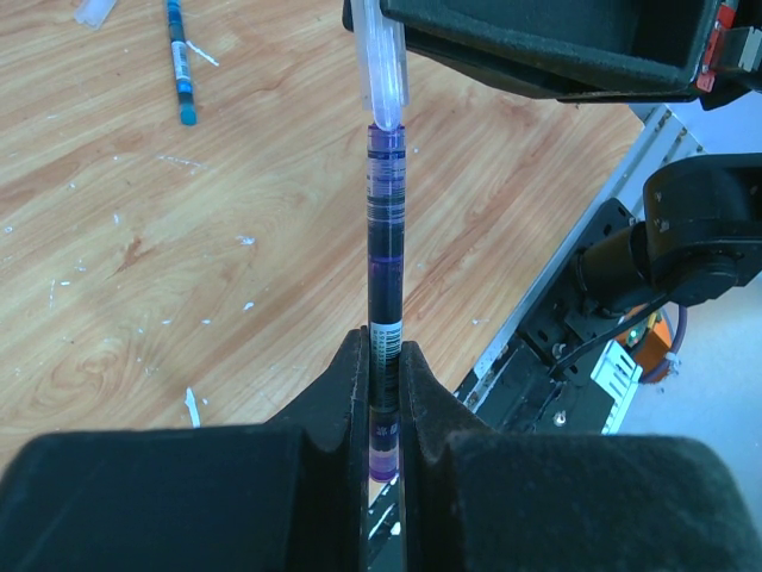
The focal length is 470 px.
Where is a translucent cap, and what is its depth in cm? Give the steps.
Position in the image: (379, 36)
Edges: (360, 66), (406, 61)
Size in the image = sqrt((406 - 360)^2 + (66 - 61)^2) = 46 px
True size ≈ 1.0 cm
Depth = focal length * true size / size in the image = 470 * 1.0 / 46 = 10.2 cm
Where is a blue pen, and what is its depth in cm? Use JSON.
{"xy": [179, 47], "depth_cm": 30.9}
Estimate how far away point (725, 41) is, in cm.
11.4
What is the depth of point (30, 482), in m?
0.032
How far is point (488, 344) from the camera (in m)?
0.348
